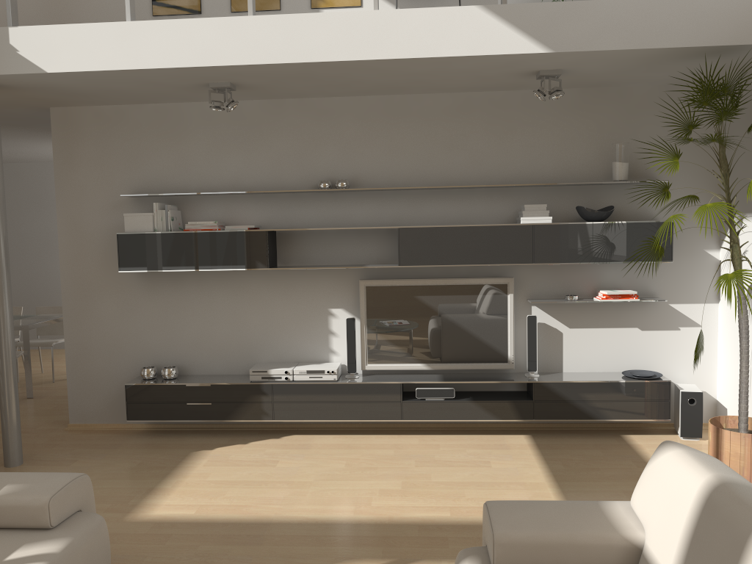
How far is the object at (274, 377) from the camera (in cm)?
525.9
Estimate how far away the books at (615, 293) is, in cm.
504.7
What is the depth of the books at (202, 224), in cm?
517.5
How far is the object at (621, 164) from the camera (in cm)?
498.2
